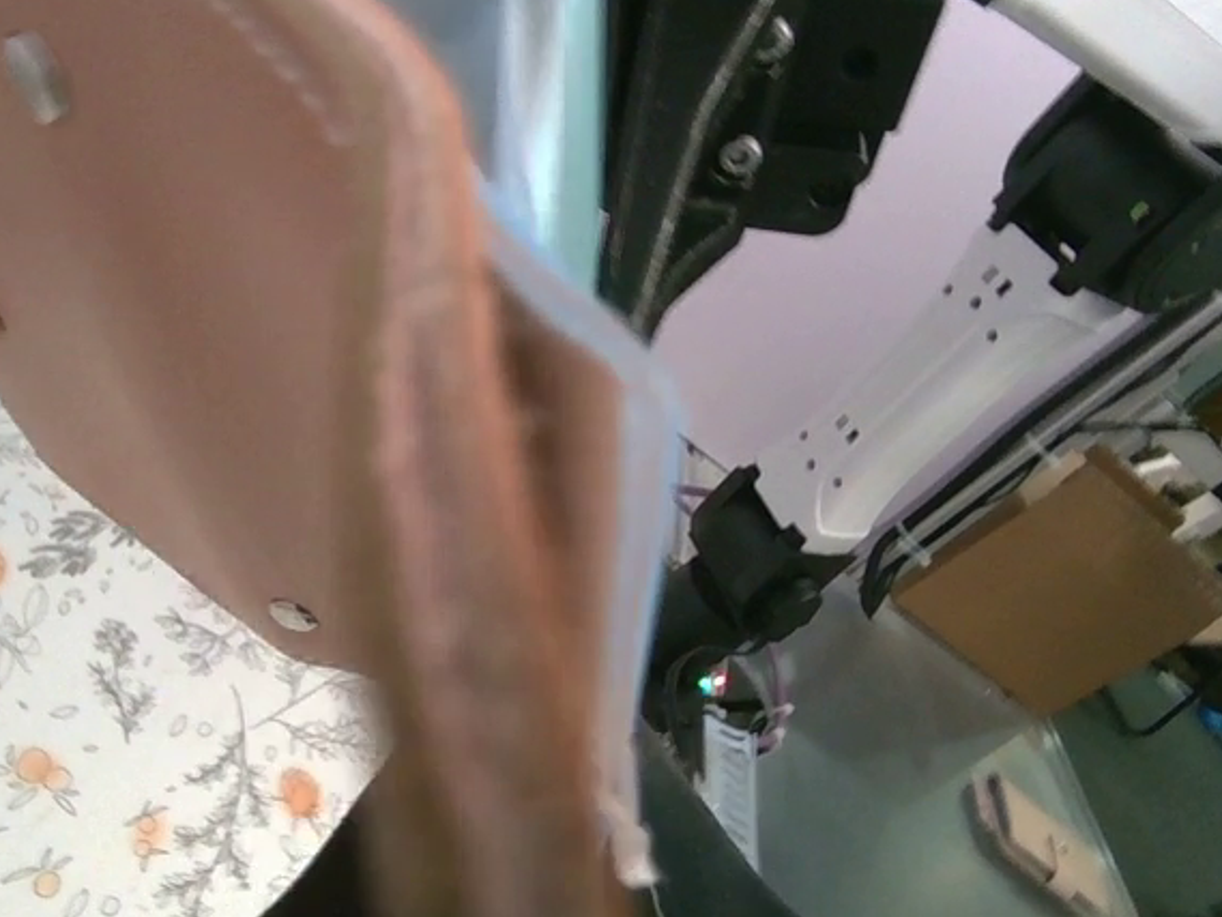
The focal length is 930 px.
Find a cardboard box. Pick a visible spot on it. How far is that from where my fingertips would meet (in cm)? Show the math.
Where the fingertips would meet: pixel (535, 756), depth ≈ 9.5 cm
Cardboard box: pixel (1066, 593), depth ≈ 90.0 cm
Forward = object depth - fingertip depth = 90.0 - 9.5 = 80.5 cm
Right of the fingertips ≈ 53.4 cm
Down from the fingertips ≈ 13.5 cm
Straight-line distance = √(forward² + right² + down²) = √(80.5² + 53.4² + 13.5²) = 97.5 cm
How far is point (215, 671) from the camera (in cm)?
40.9
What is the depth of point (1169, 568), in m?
0.87
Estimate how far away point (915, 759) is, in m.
0.75
